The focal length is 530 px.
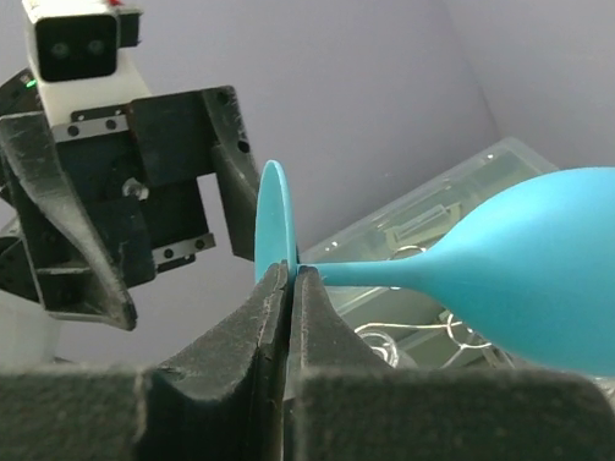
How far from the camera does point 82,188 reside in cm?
28.2

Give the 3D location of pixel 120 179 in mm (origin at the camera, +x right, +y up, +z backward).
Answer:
(-104, 29, -296)

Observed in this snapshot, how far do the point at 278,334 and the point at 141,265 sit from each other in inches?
8.38

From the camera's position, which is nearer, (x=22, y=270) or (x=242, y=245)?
(x=242, y=245)

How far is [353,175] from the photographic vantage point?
0.95 metres

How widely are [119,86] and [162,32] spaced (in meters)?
0.51

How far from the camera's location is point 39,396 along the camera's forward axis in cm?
3.3

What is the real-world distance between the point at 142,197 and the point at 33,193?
0.07 meters

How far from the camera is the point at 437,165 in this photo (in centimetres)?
100.3

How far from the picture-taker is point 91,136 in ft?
0.94

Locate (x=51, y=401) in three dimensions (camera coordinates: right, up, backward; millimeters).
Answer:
(-15, -10, -33)

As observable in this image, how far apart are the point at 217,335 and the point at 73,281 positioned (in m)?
0.20

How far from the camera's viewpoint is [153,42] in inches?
29.84

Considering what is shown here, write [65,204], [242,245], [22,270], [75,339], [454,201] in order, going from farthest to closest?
[75,339] > [454,201] > [22,270] > [242,245] > [65,204]

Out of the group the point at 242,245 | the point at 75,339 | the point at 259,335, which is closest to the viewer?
the point at 259,335

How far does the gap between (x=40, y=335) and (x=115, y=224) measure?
0.23 m

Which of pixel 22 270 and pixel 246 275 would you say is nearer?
pixel 22 270

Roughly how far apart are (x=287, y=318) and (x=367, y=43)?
836 millimetres

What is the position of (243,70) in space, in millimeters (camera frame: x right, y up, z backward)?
(-99, 249, -817)

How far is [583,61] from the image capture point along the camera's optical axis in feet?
2.36

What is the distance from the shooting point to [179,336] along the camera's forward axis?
0.93 meters

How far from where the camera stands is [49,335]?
0.46 metres

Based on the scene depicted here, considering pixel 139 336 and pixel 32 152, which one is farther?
pixel 139 336
